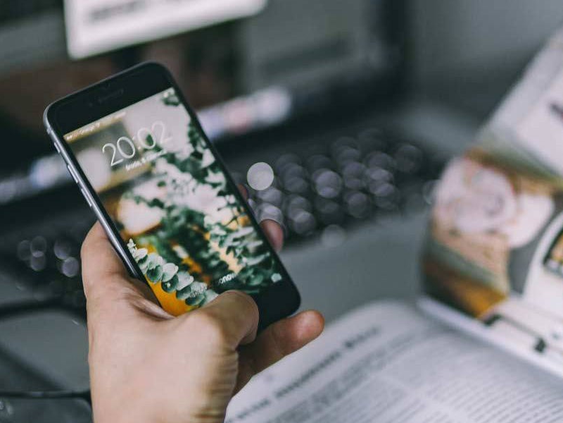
Operator: How wide is the black smartphone seen at (166, 194) where the fingers would close on it?
a. 3.2 centimetres
b. 1.7 centimetres
c. 6.0 centimetres
d. 11.4 centimetres
Robot: c.
Operator: Need the black smartphone seen at (166, 194)'s length.
a. 27.4 centimetres
b. 9.2 centimetres
c. 19.0 centimetres
d. 13.2 centimetres
Robot: d.
Operator: I'd like the distance from the camera to the black smartphone seen at (166, 194).
a. 111.9 centimetres
b. 59.6 centimetres
Robot: b.
